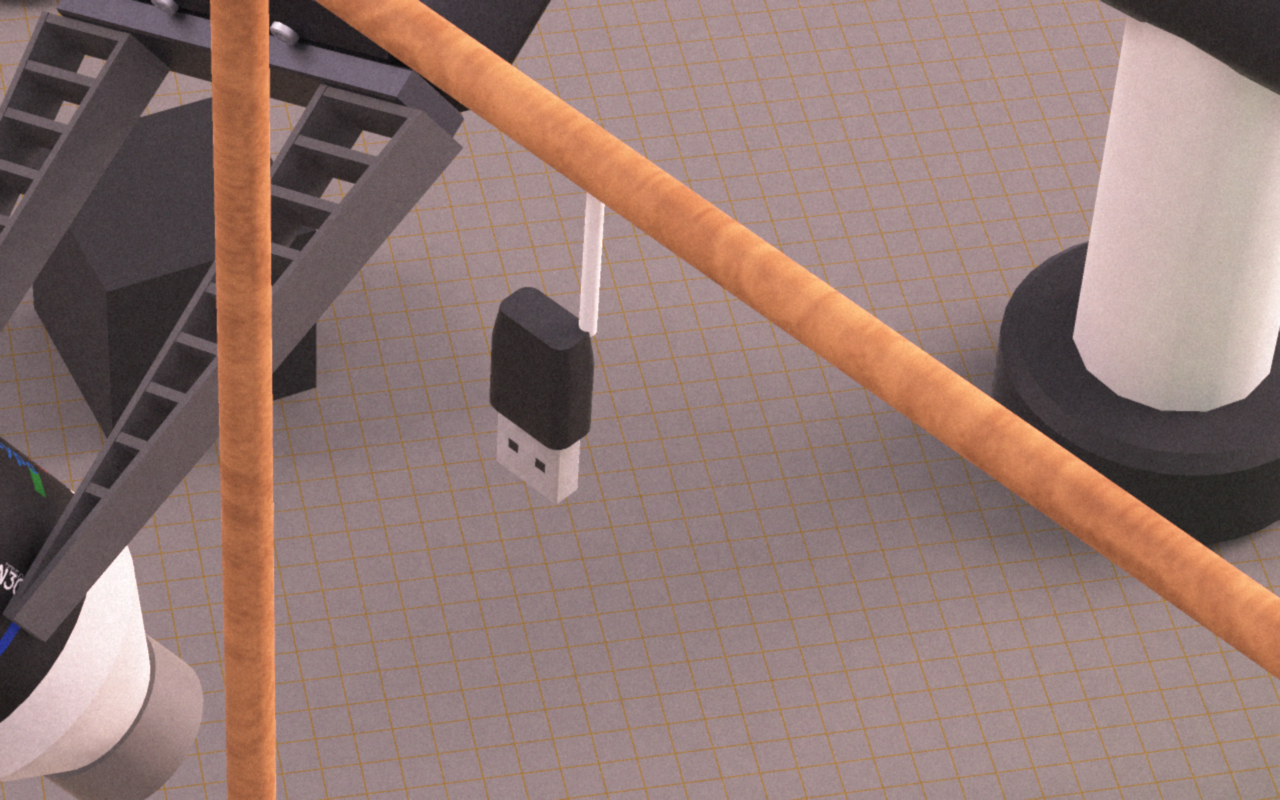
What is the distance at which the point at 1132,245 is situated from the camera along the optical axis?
3.785ft

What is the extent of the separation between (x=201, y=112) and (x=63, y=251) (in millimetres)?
55

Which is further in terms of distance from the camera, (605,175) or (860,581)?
(860,581)

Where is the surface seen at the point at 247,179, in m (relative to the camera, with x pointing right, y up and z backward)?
(-0.057, 0.032, -0.661)

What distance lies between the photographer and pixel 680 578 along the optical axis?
3.878ft

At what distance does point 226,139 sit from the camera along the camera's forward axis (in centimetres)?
65.6

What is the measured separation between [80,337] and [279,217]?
0.460m

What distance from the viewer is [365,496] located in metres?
1.197

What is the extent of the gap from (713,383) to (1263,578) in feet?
0.518

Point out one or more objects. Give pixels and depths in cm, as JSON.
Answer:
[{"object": "plug", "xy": [541, 391], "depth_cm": 62.2}]

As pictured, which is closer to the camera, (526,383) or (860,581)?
(526,383)

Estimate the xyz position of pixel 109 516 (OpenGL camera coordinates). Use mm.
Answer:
(-85, -19, -731)

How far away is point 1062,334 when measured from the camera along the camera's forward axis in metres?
1.203

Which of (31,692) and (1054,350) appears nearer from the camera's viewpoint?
(31,692)

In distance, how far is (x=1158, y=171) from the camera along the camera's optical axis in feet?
3.712

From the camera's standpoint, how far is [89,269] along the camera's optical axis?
117.1 cm

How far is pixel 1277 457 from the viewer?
1.180 meters

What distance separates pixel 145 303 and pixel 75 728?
43.1cm
